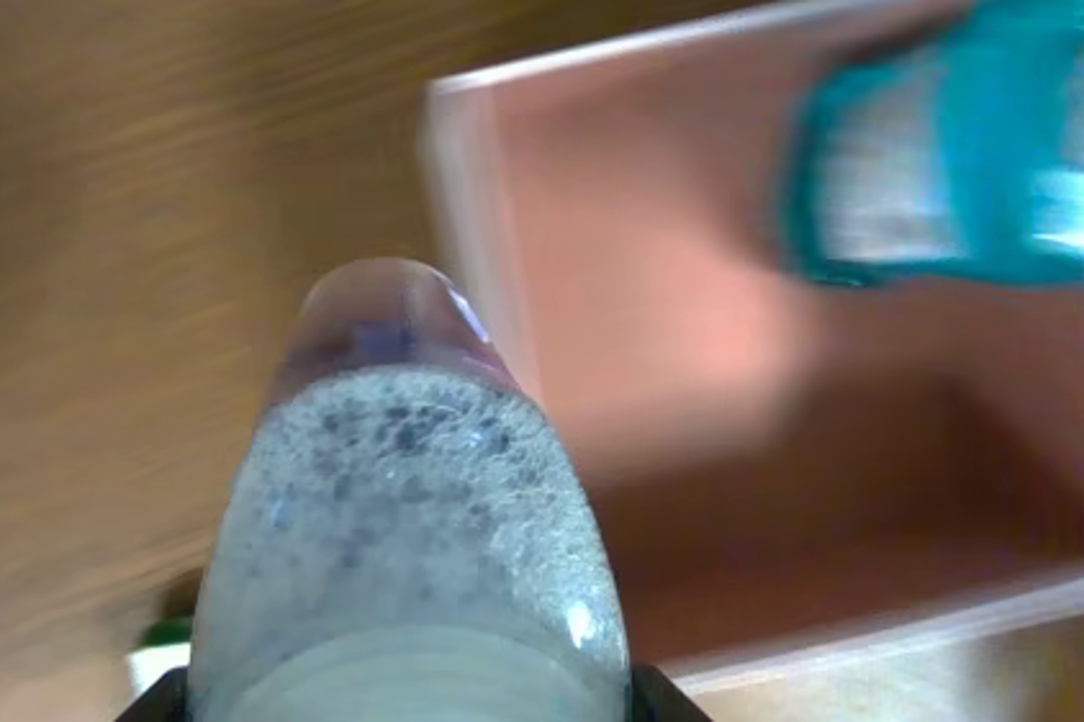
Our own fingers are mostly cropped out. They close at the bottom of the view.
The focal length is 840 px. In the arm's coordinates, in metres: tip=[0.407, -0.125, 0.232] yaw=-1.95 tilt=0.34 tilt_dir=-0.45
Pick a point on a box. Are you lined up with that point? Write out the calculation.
Box: pixel (887, 463)
Where the gripper would land: (412, 711)
Offset right in the image ≈ 0.199 m
Offset up in the image ≈ -0.013 m (measured parallel to the ground, though from here the point appears above the landing spot)
Image right, in the arm's axes = (cos(yaw), sin(yaw)) = (cos(-1.95), sin(-1.95)) = (-0.370, -0.929)
Image up, in the arm's axes = (-sin(yaw), cos(yaw)) = (0.929, -0.370)
Move = offset right × image right + offset up × image up = 0.199 × (-0.370, -0.929) + (-0.013) × (0.929, -0.370) = (-0.086, -0.180) m
Target = tip + move = (0.407, -0.125) + (-0.086, -0.180) = (0.321, -0.305) m
Length of the move = √((-0.086)² + (-0.180)²) = 0.199 m
Lined up (within 0.02 m)? 0.199 ≥ 0.02, so no
